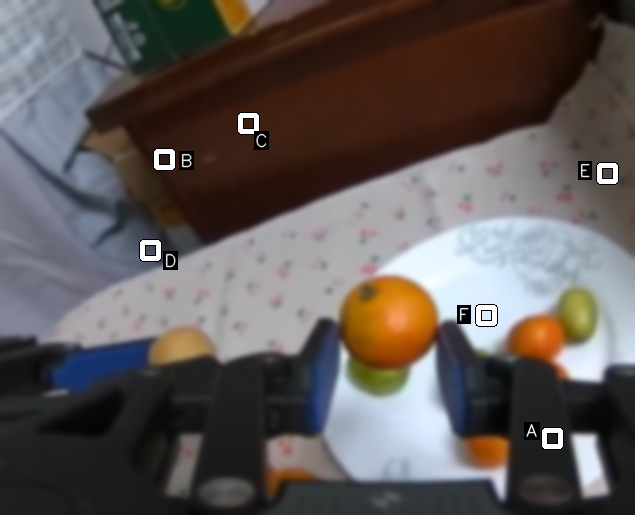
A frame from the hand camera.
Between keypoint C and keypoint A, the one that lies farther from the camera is keypoint C.
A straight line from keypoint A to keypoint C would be 44.5 cm long.
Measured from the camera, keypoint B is 52.2 cm away.
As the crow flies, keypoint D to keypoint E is 63.2 cm.
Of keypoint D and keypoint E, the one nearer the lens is keypoint E.
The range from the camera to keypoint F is 31.7 cm.
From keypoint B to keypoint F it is 35.3 cm.
